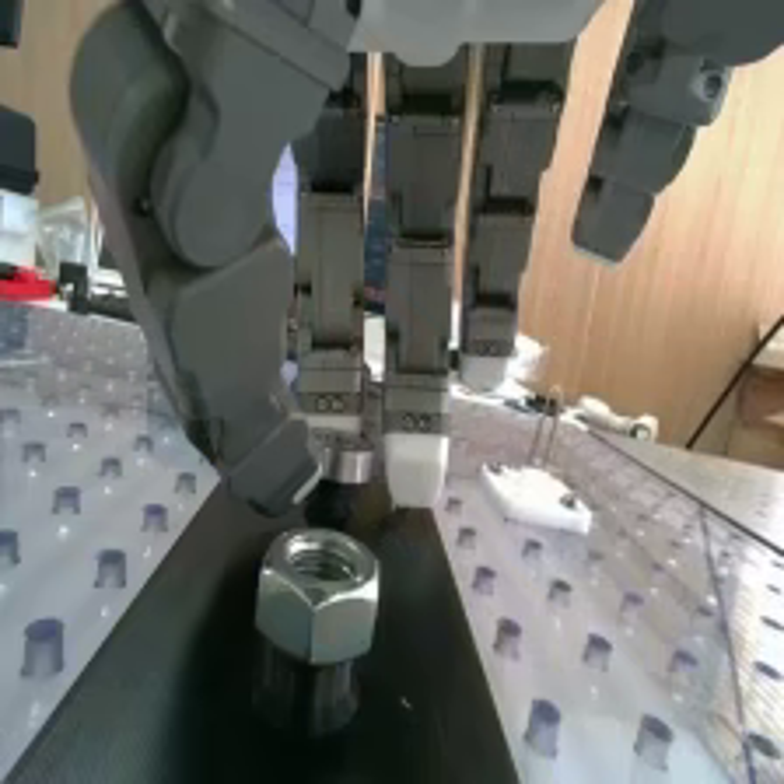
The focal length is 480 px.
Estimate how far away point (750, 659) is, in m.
0.134
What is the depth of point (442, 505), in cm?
19.0
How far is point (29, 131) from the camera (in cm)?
114.0
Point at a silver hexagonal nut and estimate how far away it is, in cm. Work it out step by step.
Location: (316, 600)
Edge pixels: (257, 596), (376, 596)
Size in pixels = 376 - 257 = 119 px
True size ≈ 1.8 cm
Distance = focal length × true size / size in pixels = 480 × 1.8 / 119 = 7.3 cm
